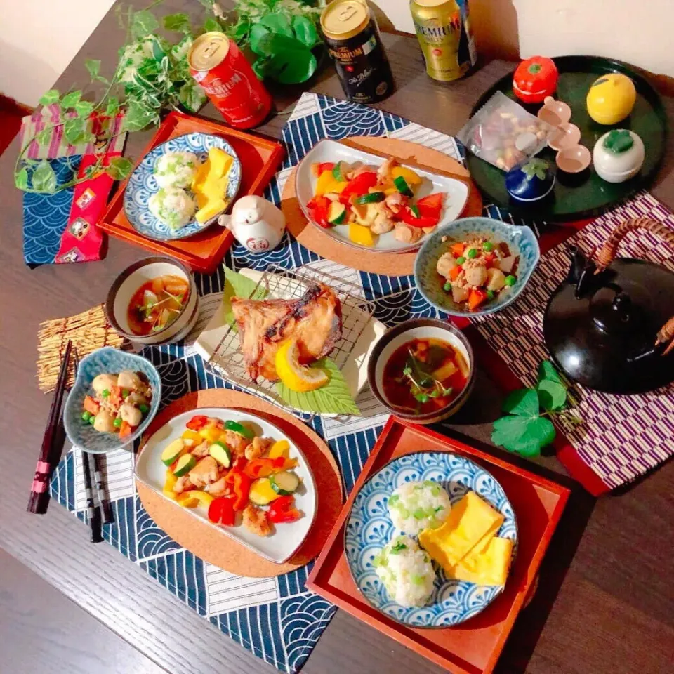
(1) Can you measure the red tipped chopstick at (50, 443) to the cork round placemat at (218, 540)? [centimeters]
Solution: 25.9 centimeters
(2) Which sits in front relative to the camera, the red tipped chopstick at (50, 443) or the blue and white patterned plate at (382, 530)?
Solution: The blue and white patterned plate
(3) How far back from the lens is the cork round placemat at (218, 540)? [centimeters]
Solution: 104.5 centimeters
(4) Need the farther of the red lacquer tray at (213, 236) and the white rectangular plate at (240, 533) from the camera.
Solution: The red lacquer tray
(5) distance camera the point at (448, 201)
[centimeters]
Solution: 111.2 centimeters
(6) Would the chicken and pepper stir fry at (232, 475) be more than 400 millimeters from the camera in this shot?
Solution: Yes
